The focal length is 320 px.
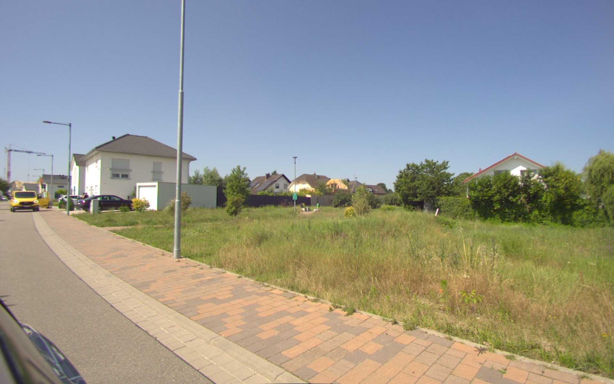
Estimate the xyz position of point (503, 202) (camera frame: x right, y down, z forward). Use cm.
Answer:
(2098, 117, 3328)

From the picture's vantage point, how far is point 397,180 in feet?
137

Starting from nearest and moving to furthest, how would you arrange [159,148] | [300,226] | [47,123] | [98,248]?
[98,248] → [300,226] → [47,123] → [159,148]

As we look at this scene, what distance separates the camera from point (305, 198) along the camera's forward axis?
50.6 metres

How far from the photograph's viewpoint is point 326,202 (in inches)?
2193

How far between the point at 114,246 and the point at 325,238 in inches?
265

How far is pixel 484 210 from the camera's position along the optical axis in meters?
34.1

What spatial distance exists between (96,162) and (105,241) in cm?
2881

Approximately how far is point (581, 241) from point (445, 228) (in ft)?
28.3

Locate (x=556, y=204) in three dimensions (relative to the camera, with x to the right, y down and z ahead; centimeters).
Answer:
(2468, 128, 3098)

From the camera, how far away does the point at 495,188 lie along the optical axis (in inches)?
1302

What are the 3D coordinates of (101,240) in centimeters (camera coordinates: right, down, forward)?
(-650, 155, 1034)

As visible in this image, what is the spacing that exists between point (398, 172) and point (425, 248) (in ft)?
94.7

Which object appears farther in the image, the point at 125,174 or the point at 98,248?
the point at 125,174

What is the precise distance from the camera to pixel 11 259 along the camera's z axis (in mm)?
7428

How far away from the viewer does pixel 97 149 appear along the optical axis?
102 ft

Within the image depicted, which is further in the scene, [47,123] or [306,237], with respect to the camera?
[47,123]

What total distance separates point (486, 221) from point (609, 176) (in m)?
10.4

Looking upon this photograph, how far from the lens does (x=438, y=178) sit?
37421 millimetres

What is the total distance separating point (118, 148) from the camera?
109ft

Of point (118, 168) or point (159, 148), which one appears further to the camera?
point (159, 148)

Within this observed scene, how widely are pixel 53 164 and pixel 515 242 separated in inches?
1907

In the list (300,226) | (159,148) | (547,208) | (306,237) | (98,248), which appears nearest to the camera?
(98,248)
